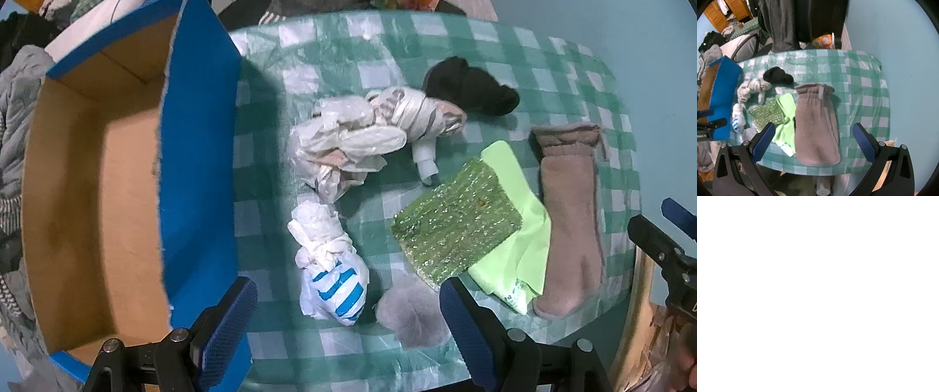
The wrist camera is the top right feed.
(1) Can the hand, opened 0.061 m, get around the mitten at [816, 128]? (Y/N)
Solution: N
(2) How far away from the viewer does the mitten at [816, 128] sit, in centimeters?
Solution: 19.5
